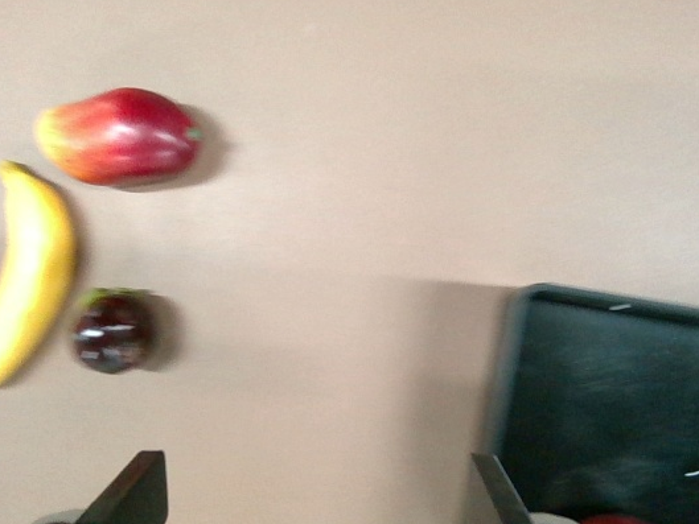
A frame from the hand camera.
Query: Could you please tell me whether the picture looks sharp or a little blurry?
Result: A little blurry
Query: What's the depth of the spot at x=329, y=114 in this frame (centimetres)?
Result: 38.0 cm.
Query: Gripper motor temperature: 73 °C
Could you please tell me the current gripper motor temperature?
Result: 73 °C
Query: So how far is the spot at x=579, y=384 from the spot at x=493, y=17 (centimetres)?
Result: 26.4 cm.
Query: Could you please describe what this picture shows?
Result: A robot's gripper is above a beige surface holding a banana, a red and yellow fruit and a small dark purple fruit with a green top, with a dark tray at the lower right.
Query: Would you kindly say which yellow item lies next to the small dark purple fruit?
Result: A banana
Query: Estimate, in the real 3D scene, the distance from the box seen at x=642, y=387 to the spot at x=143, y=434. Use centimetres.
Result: 38.3 cm.
